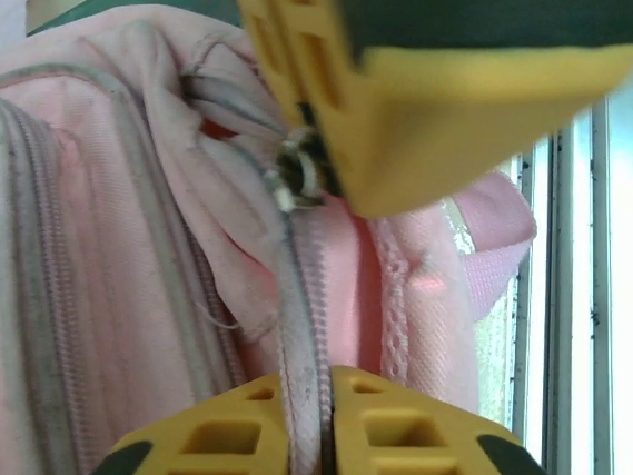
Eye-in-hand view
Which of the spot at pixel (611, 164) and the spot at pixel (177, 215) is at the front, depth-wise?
The spot at pixel (177, 215).
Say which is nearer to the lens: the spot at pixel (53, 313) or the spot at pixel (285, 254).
The spot at pixel (285, 254).
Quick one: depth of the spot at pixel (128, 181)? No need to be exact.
Around 0.11 m.
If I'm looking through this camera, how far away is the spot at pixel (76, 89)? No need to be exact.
Around 0.13 m.
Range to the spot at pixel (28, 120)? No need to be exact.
Around 0.12 m.
